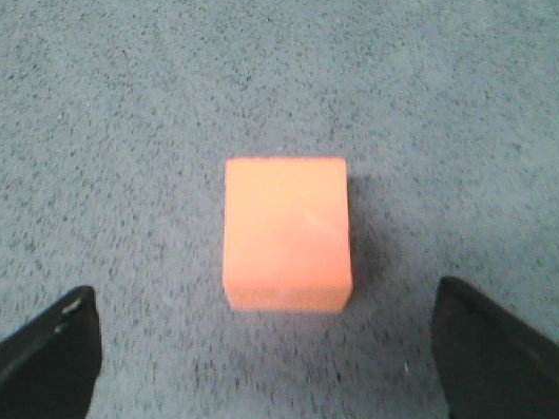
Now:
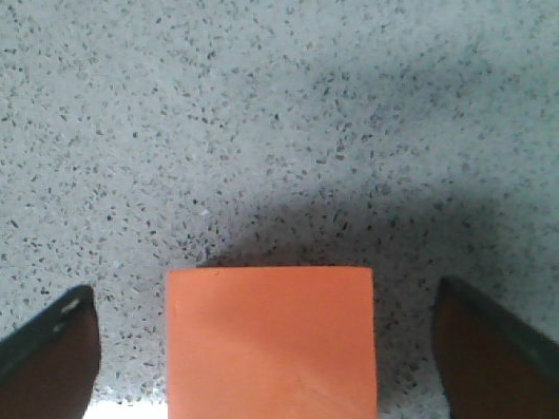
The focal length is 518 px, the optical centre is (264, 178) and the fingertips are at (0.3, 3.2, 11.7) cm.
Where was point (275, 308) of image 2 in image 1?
[288, 179]
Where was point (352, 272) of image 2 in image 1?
[333, 161]
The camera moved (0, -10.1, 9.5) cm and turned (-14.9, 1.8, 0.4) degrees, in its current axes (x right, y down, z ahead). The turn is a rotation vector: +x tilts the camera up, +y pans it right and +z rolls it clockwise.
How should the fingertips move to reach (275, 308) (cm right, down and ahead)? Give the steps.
In image 1: (288, 179)
Lens distortion: small
Without the rotation = (288, 179) rotated by (14.9, -1.8, -0.4) degrees = (272, 41)
Disparity in y = 41 − 308 = -267 px
Pixels from centre = 41 − 178 = -137 px
Depth = (focal length × move down − pixels from centre × move ahead) ÷ disparity = (518 × (-10.1) − (-137) × 9.5) ÷ (-267) = (-5231.8 − (-1301.5)) ÷ (-267) = -3930.3 ÷ (-267) = 14.7 cm
Right of the camera = (x − centre x) × depth ÷ focal length = (275 − 264) × 14.7 ÷ 518 = 0.3 cm
Down from the camera = (y − centre y) × depth ÷ focal length = (308 − 178) × 14.7 ÷ 518 = 3.7 cm
Offset = (right, down, depth) − fingertips = (0.3, 3.7, 14.7) − (0.3, 3.2, 11.7) = (0.0, 0.5, 3.0) cm
Is that point where the fingertips would close? no
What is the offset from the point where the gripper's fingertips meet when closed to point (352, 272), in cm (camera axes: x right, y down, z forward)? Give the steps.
In image 1: (333, 161)
Lens distortion: small
Without the rotation = (333, 161) rotated by (14.9, -1.8, -0.4) degrees = (318, 22)
Disparity in y = 22 − 272 = -250 px
Pixels from centre = 22 − 178 = -156 px
Depth = (focal length × move down − pixels from centre × move ahead) ÷ disparity = (518 × (-10.1) − (-156) × 9.5) ÷ (-250) = (-5231.8 − (-1482)) ÷ (-250) = -3749.8 ÷ (-250) = 15.0 cm
Right of the camera = (x − centre x) × depth ÷ focal length = (352 − 264) × 15.0 ÷ 518 = 2.5 cm
Down from the camera = (y − centre y) × depth ÷ focal length = (272 − 178) × 15.0 ÷ 518 = 2.7 cm
Offset = (right, down, depth) − fingertips = (2.5, 2.7, 15.0) − (0.3, 3.2, 11.7) = (2.2, -0.5, 3.3) cm
Is that point where the fingertips would close? no
